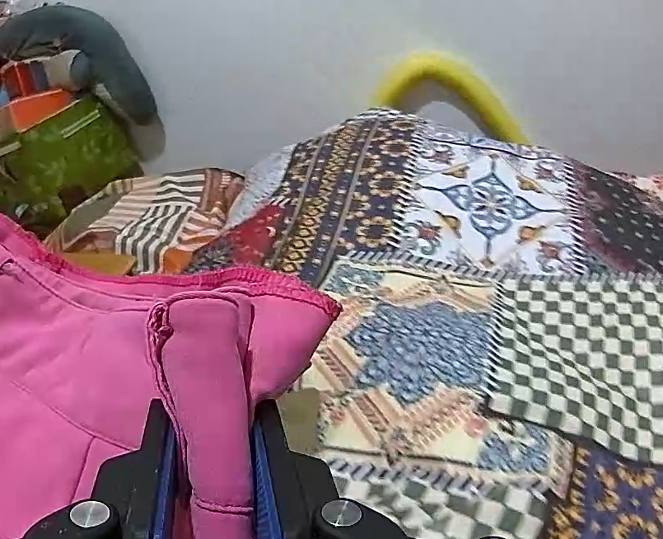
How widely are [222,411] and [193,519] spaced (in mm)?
26

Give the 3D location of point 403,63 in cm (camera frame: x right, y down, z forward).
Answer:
(22.0, -56.1, 132.1)

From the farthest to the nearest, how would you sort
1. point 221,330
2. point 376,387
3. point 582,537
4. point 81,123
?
1. point 81,123
2. point 376,387
3. point 582,537
4. point 221,330

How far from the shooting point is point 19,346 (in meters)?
0.17

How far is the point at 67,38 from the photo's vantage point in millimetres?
1303

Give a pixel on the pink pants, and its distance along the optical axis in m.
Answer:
(25,399), 0.153 m

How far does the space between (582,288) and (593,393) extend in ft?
0.44

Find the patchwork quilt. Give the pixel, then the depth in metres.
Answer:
(626, 341), 0.402 metres

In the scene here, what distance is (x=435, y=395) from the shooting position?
0.36m

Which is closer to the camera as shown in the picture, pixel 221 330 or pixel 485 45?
pixel 221 330

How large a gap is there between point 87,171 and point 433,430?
56.11 inches

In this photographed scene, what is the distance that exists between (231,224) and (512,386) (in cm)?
46.2

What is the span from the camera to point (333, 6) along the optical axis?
1268 mm

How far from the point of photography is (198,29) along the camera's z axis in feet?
4.54

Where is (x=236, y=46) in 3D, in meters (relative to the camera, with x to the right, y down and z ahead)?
(-0.252, -0.665, 1.397)

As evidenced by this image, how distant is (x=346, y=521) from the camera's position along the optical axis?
7.6 centimetres

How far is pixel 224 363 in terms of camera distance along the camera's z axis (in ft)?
0.34

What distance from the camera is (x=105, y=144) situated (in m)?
1.50

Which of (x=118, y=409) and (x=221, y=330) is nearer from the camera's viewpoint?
(x=221, y=330)
